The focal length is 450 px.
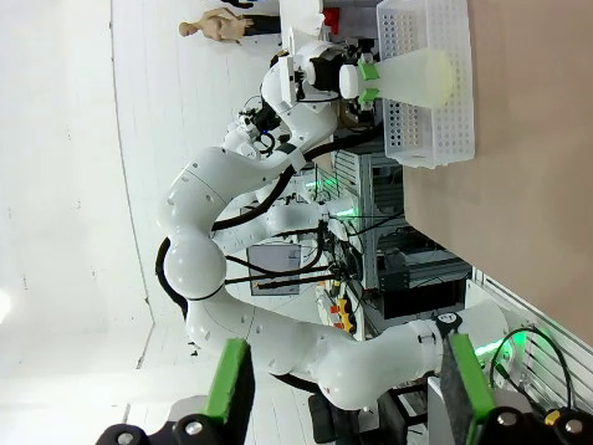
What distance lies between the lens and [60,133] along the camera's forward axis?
4.107 m

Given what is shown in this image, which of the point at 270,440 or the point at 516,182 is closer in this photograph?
the point at 516,182

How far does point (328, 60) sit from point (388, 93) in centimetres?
12.1

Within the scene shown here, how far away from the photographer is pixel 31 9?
12.391ft

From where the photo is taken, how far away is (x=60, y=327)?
4.398 meters

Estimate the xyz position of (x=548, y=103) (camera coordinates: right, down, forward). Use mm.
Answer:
(289, -140, 450)

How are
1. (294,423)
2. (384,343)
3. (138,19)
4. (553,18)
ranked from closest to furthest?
(553,18) → (384,343) → (294,423) → (138,19)

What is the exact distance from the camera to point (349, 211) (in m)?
1.924

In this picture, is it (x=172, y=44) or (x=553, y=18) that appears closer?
(x=553, y=18)

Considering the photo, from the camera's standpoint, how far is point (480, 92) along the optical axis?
0.597 meters

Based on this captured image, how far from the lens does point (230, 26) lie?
13.560 ft

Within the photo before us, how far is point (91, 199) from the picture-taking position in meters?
4.302

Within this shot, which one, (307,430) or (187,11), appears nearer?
(307,430)

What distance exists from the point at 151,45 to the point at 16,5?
5.433 ft

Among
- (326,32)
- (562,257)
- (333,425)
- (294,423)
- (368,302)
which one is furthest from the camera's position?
(294,423)

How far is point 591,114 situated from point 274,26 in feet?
14.202

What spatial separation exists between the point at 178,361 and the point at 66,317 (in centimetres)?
153.2

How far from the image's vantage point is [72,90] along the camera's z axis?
13.313 feet

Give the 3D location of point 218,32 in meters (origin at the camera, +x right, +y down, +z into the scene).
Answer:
(-0.796, -1.868, 4.141)

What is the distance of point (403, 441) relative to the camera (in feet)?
7.492

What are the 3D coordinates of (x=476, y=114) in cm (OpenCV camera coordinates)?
(26.5, -16.2, 61.8)

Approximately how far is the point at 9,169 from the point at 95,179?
1.000m

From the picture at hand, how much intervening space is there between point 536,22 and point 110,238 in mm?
4573
